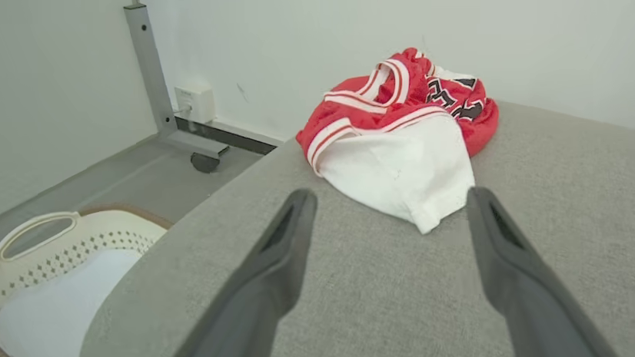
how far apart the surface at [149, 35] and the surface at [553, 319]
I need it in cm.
The surface at [149, 35] and the surface at [553, 319] are 106.0cm apart.
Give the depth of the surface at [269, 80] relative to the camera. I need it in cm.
In this image, the depth of the surface at [269, 80] is roughly 90.2cm.
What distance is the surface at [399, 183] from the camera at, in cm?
Along the camera's viewing axis, the surface at [399, 183] is 27.6cm out.
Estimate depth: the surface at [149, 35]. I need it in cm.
Along the camera's viewing axis, the surface at [149, 35] is 94.9cm out.
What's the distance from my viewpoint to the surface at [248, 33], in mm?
The estimated depth of the surface at [248, 33] from the camera is 857mm.
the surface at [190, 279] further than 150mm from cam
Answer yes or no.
Yes
